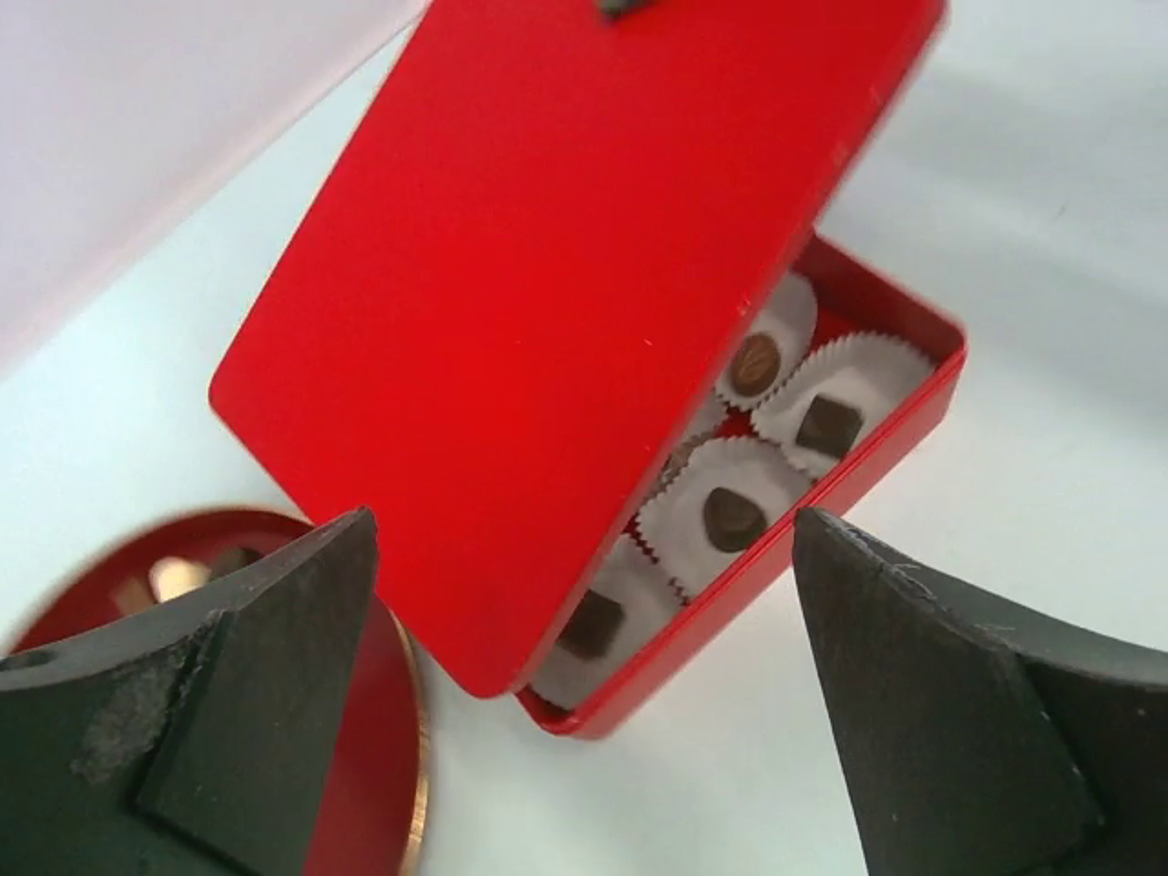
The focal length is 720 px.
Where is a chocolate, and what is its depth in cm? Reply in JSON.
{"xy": [736, 521], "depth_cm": 34.6}
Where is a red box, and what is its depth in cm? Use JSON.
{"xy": [570, 199], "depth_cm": 23.2}
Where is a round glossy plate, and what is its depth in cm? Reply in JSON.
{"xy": [371, 820], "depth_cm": 33.8}
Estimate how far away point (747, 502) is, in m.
0.35
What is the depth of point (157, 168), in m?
0.59
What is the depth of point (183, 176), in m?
0.60
